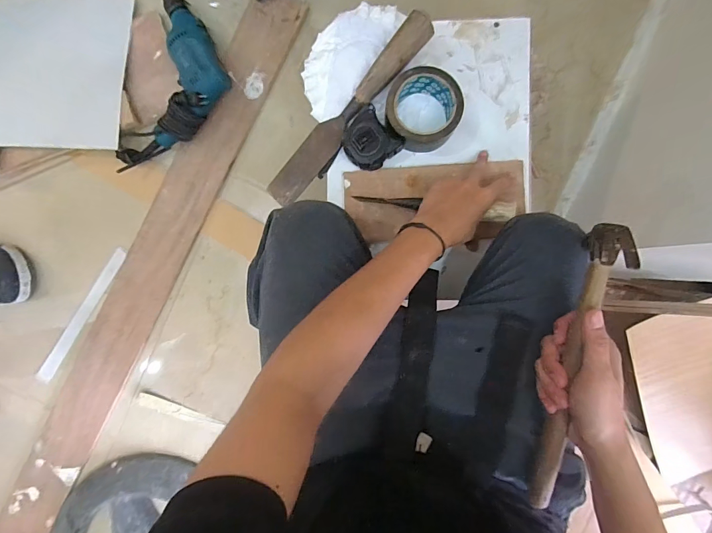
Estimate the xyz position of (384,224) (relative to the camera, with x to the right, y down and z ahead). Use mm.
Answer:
(40, -57, 507)

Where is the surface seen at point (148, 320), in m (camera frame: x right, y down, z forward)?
(-0.422, 0.110, 0.764)

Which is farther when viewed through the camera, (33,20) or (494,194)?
(33,20)

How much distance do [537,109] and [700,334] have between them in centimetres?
46.0

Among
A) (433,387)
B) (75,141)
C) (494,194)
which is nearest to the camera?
(433,387)

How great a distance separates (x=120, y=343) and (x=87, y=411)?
0.159 meters

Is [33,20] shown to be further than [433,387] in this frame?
Yes

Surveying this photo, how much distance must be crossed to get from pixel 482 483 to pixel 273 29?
0.824 metres

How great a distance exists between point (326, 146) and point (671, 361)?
2.050 feet

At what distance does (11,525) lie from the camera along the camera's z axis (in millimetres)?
790

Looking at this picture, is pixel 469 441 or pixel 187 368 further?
pixel 187 368

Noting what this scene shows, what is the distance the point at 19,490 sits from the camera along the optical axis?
789 millimetres

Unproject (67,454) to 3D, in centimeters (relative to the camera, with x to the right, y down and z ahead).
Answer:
(-59.2, 38.9, 77.7)

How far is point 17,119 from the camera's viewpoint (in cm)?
94.0

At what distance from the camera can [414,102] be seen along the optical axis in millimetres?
526

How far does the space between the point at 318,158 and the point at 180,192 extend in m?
0.359

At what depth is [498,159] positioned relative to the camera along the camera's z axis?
513 mm

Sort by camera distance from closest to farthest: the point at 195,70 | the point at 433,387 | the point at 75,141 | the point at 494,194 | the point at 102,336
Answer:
the point at 433,387 < the point at 494,194 < the point at 195,70 < the point at 102,336 < the point at 75,141

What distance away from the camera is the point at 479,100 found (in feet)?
1.701

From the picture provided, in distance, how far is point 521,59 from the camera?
50.6cm

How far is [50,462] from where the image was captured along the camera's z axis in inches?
30.65

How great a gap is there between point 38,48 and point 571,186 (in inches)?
46.70

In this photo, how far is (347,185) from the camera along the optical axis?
0.525m
